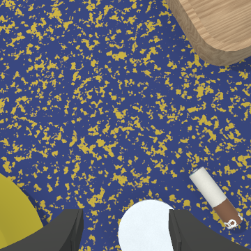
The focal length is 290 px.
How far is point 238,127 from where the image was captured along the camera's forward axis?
0.252 metres

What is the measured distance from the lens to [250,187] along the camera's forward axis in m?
0.242

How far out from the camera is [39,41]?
0.288m

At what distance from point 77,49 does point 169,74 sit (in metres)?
0.091

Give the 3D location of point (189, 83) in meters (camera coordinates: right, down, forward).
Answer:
(0.057, -0.037, 0.264)

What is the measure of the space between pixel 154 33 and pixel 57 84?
10.3 cm

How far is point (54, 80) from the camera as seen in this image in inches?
10.93

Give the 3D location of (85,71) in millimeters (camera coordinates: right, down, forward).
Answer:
(-37, -51, 276)

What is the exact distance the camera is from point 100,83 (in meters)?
0.272

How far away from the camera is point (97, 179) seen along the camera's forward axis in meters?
0.255

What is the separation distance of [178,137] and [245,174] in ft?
0.205

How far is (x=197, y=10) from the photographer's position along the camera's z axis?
0.901 feet

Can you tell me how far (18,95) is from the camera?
0.912 feet

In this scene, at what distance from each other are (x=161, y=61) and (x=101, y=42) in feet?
0.199

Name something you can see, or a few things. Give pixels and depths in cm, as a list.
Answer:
- battery (216,198): 22.9 cm
- cap (145,227): 22.7 cm
